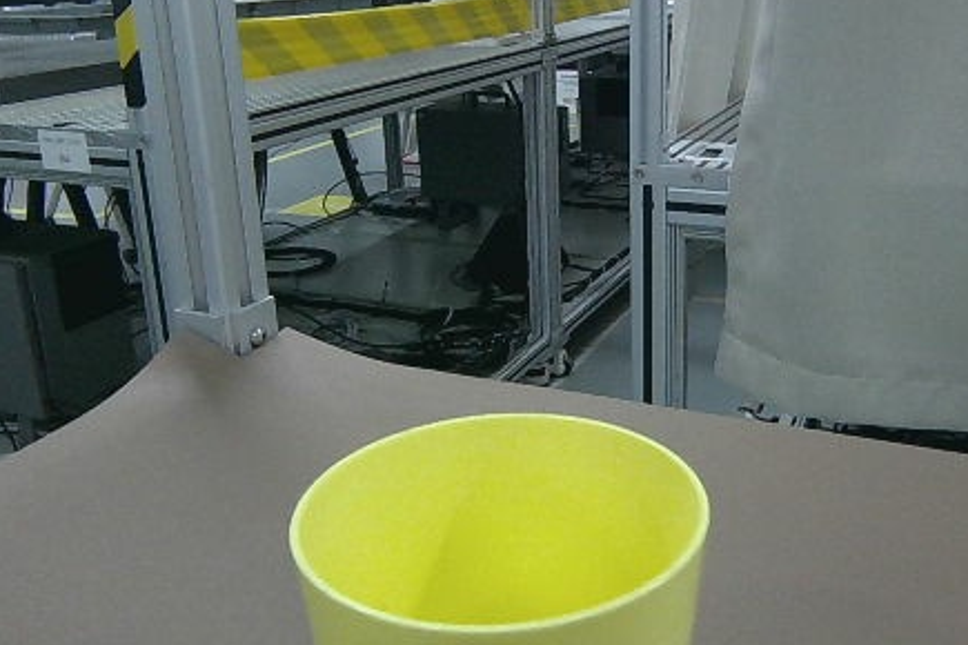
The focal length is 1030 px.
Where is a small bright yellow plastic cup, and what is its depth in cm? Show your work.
Pixel: (566, 643)
Endpoints: (308, 609), (693, 609)
Span in the image = 693 - 308 = 385 px
True span ~ 6.6 cm
Depth = focal length * true span / span in the image = 1030 * 6.6 / 385 = 17.7 cm
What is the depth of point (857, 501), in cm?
37.5
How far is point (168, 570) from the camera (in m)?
0.34
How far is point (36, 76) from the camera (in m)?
1.55
